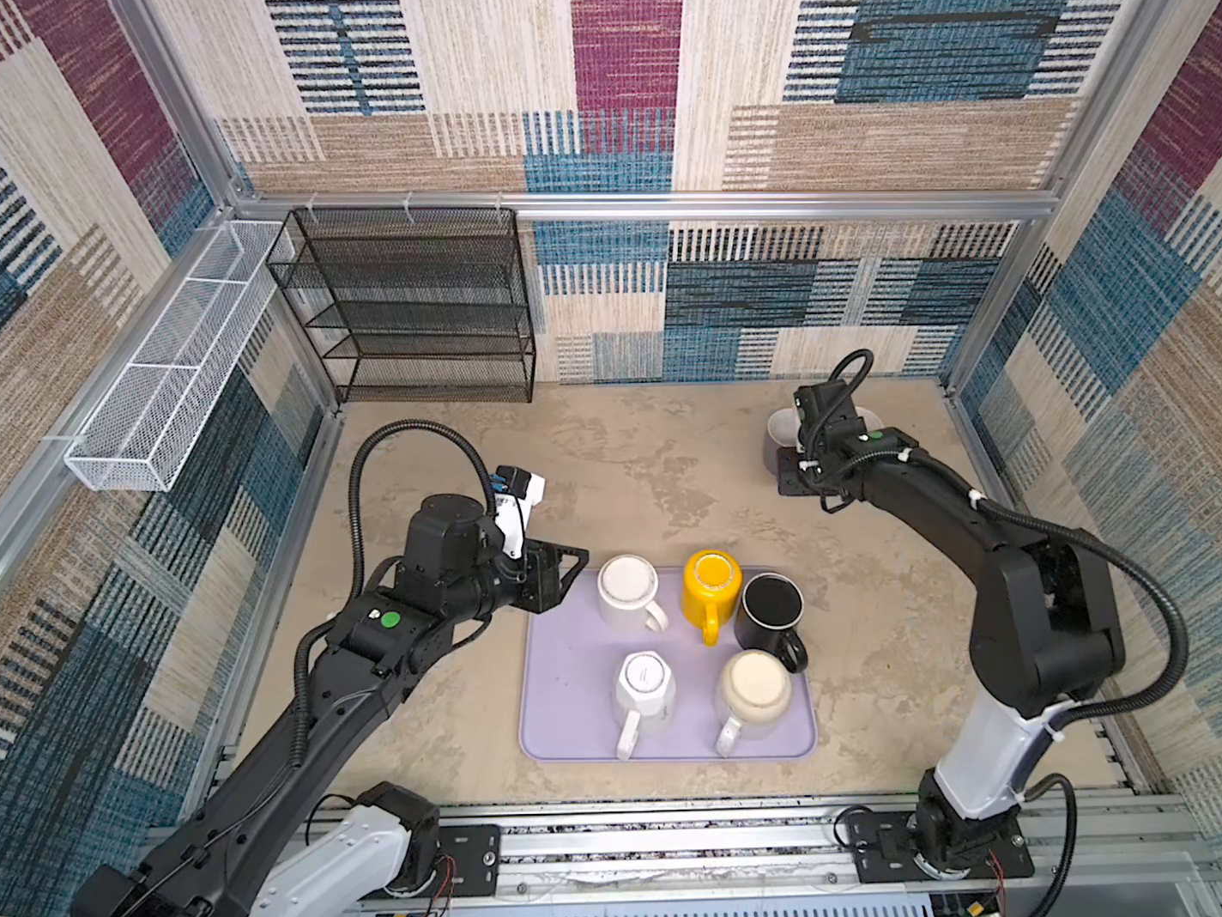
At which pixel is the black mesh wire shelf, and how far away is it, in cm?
(399, 304), 112.6 cm
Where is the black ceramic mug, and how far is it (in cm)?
(771, 604), 84.8 cm
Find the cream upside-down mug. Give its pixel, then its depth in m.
(755, 685), 0.788 m
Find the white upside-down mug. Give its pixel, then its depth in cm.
(626, 586), 88.6 cm
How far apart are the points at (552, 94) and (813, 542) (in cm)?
74.6
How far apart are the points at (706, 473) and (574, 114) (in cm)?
58.2
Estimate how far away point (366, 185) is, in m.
0.949
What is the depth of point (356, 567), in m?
0.613
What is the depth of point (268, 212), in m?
0.950
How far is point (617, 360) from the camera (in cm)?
123.4
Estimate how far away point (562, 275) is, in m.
1.093
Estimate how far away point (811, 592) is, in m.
0.969
